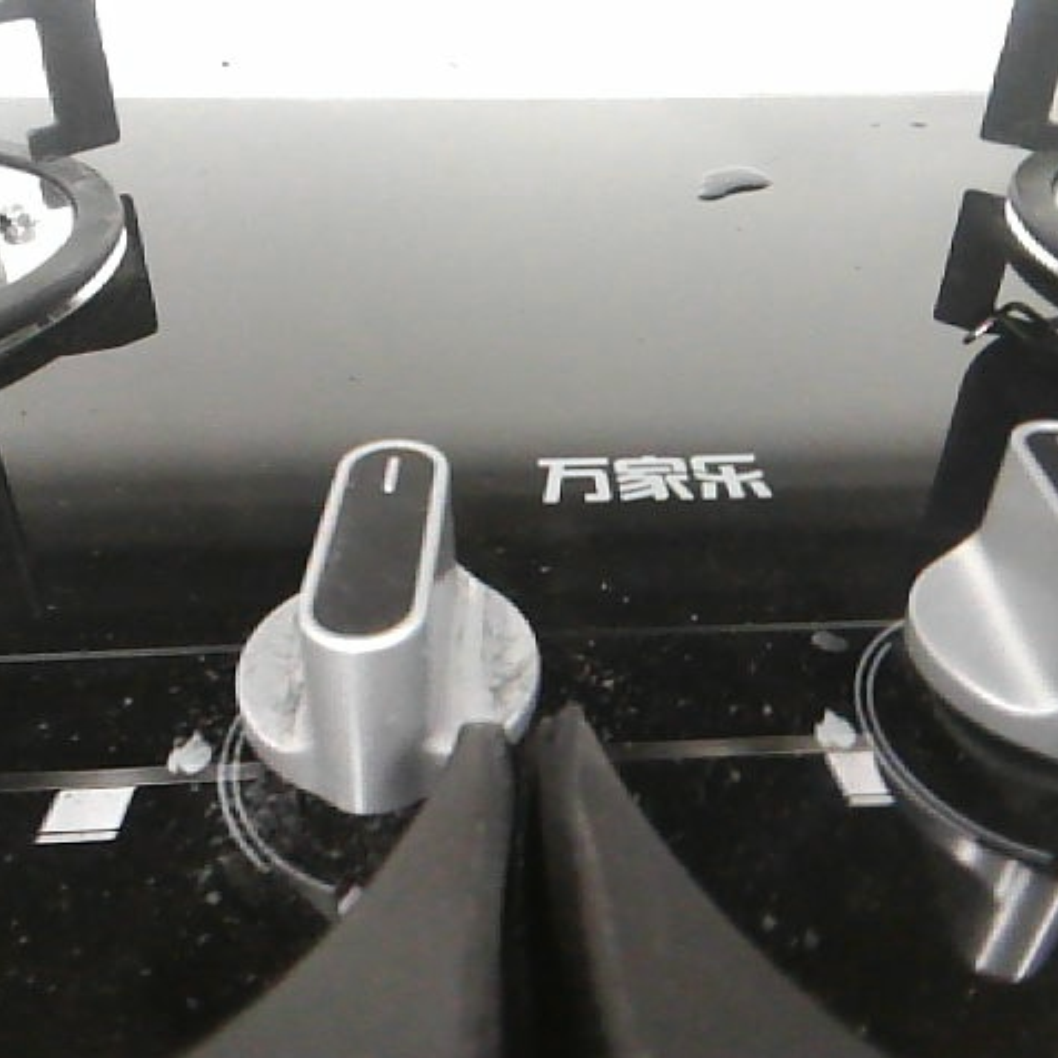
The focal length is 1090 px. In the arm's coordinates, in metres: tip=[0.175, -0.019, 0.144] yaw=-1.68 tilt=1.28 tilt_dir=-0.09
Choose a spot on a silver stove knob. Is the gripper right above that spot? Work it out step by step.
Silver stove knob: at (394, 650)
Where the gripper would land: (522, 985)
Gap right in the image ≈ -0.015 m
Gap up in the image ≈ 0.018 m
Image right, in the arm's axes = (cos(yaw), sin(yaw)) = (cos(-1.68), sin(-1.68)) = (-0.109, -0.994)
Image up, in the arm's axes = (-sin(yaw), cos(yaw)) = (0.994, -0.109)
Move = gap right · image right + gap up · image up = -0.015 · (-0.109, -0.994) + 0.018 · (0.994, -0.109) = (0.020, 0.013) m
New position = tip + move = (0.175, -0.019) + (0.020, 0.013) = (0.195, -0.006) m
Distance to move = √(0.020² + 0.013²) = 0.024 m
Lined up (within 0.02 m)? 0.024 ≥ 0.02, so no
